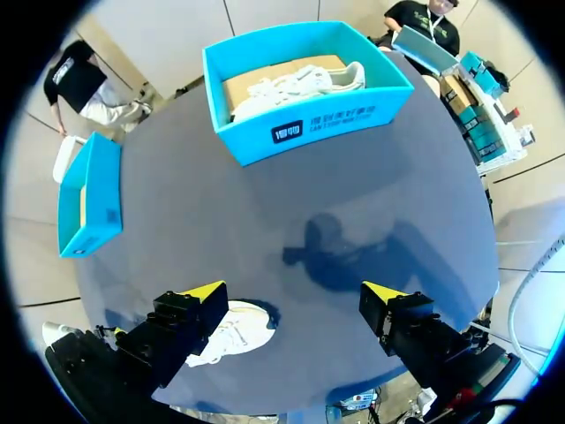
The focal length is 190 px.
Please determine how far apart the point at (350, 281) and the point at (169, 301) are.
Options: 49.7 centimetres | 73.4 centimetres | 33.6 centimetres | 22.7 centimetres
33.6 centimetres
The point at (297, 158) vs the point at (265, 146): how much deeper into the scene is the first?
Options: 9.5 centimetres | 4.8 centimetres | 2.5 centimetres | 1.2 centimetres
4.8 centimetres
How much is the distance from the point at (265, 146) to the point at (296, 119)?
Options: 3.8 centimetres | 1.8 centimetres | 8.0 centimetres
8.0 centimetres
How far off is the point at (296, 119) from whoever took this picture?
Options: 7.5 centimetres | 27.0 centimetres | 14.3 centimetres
27.0 centimetres
